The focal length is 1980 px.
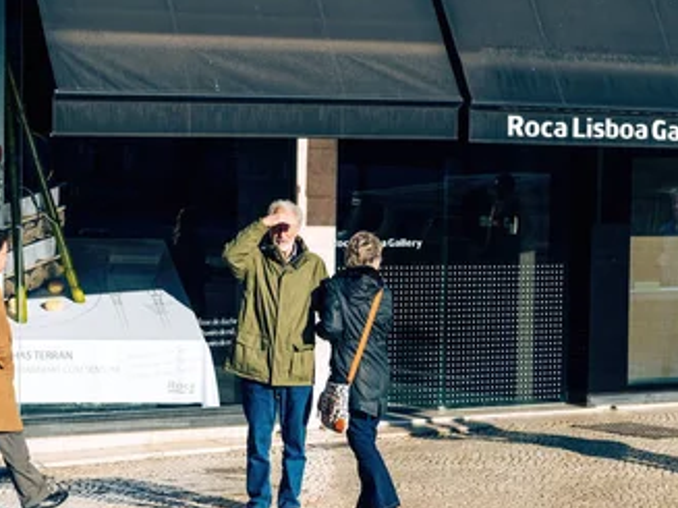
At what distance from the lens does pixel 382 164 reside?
1524cm

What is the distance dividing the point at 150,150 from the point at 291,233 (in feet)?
10.9

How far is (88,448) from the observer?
1383cm

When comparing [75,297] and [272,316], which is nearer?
[272,316]

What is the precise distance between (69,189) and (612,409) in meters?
5.04

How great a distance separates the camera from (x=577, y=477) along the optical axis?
12.8 meters

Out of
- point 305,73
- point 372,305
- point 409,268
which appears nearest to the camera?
point 372,305

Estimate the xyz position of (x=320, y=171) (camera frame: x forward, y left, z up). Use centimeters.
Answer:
(1474, 14, 62)

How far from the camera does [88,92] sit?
40.1 feet

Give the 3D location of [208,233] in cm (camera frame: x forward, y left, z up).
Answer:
(1435, 95, 15)

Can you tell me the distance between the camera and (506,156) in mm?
15882

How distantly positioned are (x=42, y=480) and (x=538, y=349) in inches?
236

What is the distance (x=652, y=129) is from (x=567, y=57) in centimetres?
81

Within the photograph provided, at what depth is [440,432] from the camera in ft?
49.2

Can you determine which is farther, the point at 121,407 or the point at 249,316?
the point at 121,407

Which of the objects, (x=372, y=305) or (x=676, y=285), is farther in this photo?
(x=676, y=285)

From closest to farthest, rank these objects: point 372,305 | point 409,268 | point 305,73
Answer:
1. point 372,305
2. point 305,73
3. point 409,268

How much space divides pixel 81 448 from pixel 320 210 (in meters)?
2.54

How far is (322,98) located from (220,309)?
7.34 feet

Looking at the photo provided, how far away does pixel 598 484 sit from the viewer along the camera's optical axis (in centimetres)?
1257

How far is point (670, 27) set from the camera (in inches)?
573

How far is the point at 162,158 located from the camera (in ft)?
46.3

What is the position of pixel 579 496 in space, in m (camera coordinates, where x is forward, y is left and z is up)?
(12.10, -1.47, -1.48)
